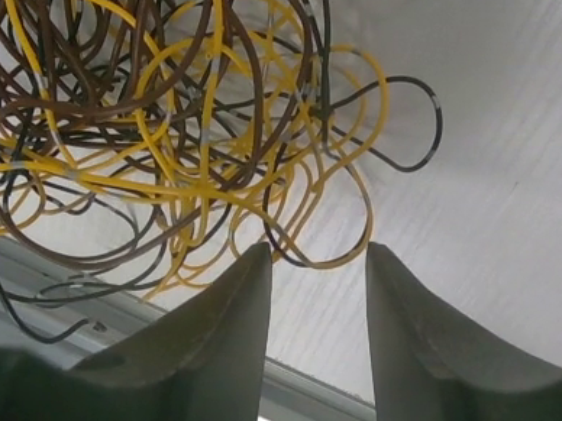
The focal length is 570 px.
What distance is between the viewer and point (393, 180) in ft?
0.599

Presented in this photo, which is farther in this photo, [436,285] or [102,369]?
[436,285]

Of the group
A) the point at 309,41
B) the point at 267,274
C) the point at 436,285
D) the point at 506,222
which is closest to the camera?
the point at 267,274

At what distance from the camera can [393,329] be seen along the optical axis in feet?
0.297

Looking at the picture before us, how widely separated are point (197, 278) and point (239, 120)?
78mm

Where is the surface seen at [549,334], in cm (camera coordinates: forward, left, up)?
(20.0, -9.8, -4.5)

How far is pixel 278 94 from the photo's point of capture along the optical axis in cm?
16.3

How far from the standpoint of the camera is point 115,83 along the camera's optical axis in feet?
0.574

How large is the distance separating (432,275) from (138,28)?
126mm

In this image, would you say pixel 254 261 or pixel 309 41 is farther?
pixel 309 41

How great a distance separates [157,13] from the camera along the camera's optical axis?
0.163m

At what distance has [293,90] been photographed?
6.21 inches

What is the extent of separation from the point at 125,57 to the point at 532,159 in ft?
0.414

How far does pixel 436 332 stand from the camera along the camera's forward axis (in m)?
0.087

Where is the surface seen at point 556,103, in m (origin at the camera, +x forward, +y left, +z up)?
(0.155, -0.079, 0.031)

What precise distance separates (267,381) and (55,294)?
4.11 inches

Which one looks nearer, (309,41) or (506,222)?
(309,41)

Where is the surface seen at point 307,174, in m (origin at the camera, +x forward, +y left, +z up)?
(0.183, -0.009, 0.012)

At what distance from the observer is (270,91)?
16.8 cm

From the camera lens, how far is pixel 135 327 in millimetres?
262

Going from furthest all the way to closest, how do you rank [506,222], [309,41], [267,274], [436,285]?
[436,285]
[506,222]
[309,41]
[267,274]

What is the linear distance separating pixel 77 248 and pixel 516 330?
0.177 m
